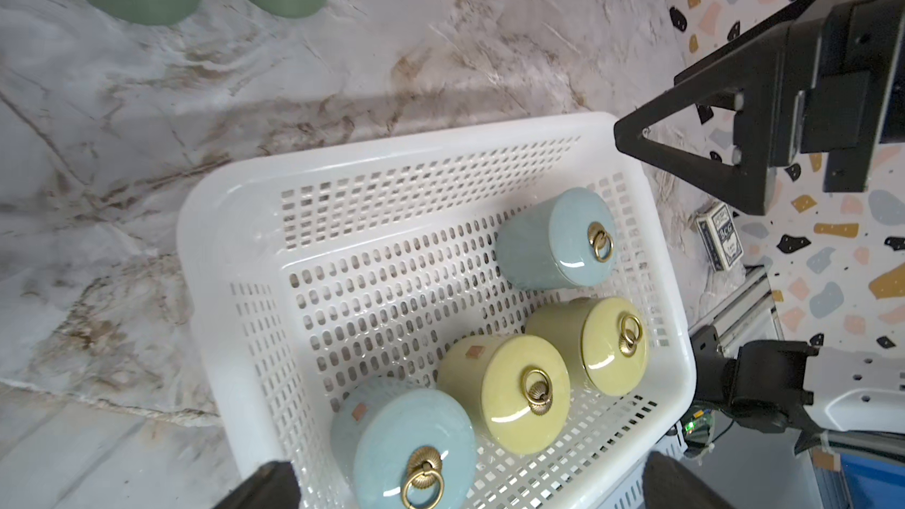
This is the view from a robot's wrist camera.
The blue canister at (x=403, y=441) is the target; the vertical direction the white basket at (x=338, y=246) needs to travel in the image is down.
Side of the white basket at (x=338, y=246) the gripper is on (as seen in the image): right
Increasing the gripper's distance from the blue canister at (x=403, y=441) requires a lateral move to the right.
